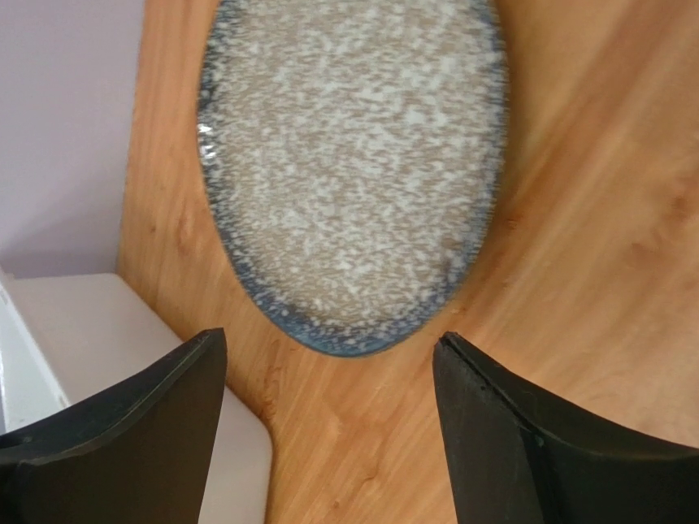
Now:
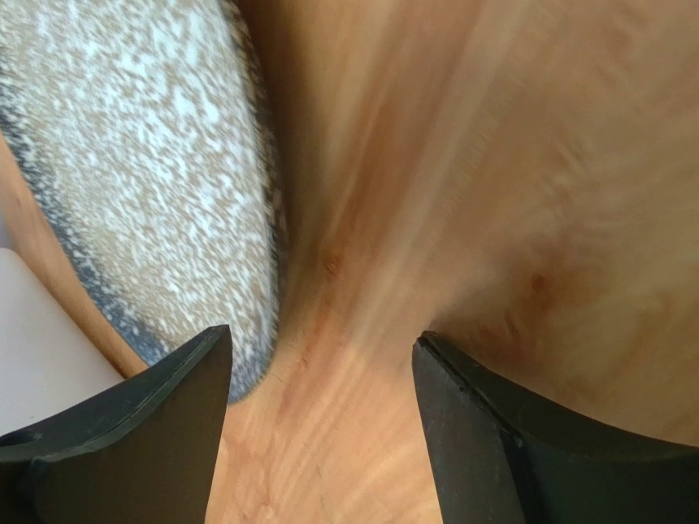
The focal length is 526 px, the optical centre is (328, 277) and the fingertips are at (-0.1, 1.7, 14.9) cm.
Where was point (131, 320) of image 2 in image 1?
[281, 304]
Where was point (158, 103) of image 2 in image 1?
[387, 118]
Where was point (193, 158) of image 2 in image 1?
[410, 154]
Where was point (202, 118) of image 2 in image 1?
[431, 124]
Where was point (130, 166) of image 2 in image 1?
[335, 169]
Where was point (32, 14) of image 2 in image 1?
[272, 67]
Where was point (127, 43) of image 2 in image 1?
[372, 80]
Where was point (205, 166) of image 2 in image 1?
[420, 158]
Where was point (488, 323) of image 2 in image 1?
[638, 238]
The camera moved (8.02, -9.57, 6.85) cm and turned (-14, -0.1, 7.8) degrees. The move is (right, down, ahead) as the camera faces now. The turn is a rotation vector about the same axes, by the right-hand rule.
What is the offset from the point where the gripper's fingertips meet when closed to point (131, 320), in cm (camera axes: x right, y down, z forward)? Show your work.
In image 1: (281, 304)
Lens distortion: small
Corrected for the turn = (281, 304) rotated by (14, 0.1, -7.8) degrees = (276, 181)
Parallax in x = 276 − 131 = 145 px
Pixels from centre = 276 − 328 = -52 px
Depth = (focal length × move right − pixels from centre × move ahead) ÷ parallax = (526 × 8.02 − (-52) × 6.85) ÷ 145 = (4218.52 − (-356.2)) ÷ 145 = 4574.72 ÷ 145 = 31.5 cm
Right of the camera = (x − centre x) × depth ÷ focal length = (131 − 328) × 31.5 ÷ 526 = -11.8 cm
Down from the camera = (y − centre y) × depth ÷ focal length = (320 − 277) × 31.5 ÷ 526 = 2.6 cm
From the fingertips = (right, down, depth) − fingertips = (-11.8, 2.6, 31.5) − (-0.1, 1.7, 14.9) = (-11.7, 0.9, 16.6) cm
If I closed now, would that point be between the fingertips? no
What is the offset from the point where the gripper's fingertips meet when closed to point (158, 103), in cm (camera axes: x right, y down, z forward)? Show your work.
In image 1: (387, 118)
Lens distortion: small
Corrected for the turn = (387, 118) rotated by (14, 0.1, -7.8) degrees = (361, -44)
Parallax in x = 361 − 158 = 203 px
Pixels from centre = 361 − 328 = 33 px
Depth = (focal length × move right − pixels from centre × move ahead) ÷ parallax = (526 × 8.02 − 33 × 6.85) ÷ 203 = (4218.52 − 226.05) ÷ 203 = 3992.47 ÷ 203 = 19.7 cm
Right of the camera = (x − centre x) × depth ÷ focal length = (158 − 328) × 19.7 ÷ 526 = -6.4 cm
Down from the camera = (y − centre y) × depth ÷ focal length = (103 − 277) × 19.7 ÷ 526 = -6.5 cm
From the fingertips = (right, down, depth) − fingertips = (-6.4, -6.5, 19.7) − (-0.1, 1.7, 14.9) = (-6.3, -8.2, 4.8) cm
If I closed now, would that point be between the fingertips? no
